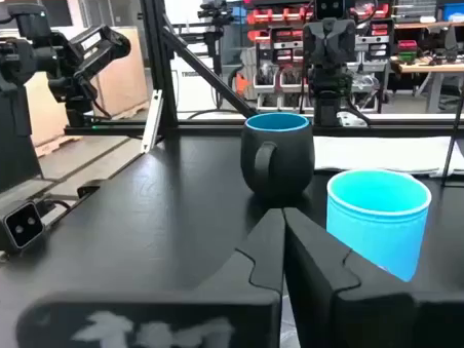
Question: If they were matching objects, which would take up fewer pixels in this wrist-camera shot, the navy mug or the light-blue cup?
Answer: The navy mug.

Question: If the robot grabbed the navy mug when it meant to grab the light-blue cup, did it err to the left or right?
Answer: Left.

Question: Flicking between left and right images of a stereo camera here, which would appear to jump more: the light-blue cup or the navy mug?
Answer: The light-blue cup.

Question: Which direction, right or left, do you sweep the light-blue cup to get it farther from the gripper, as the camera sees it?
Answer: Right.

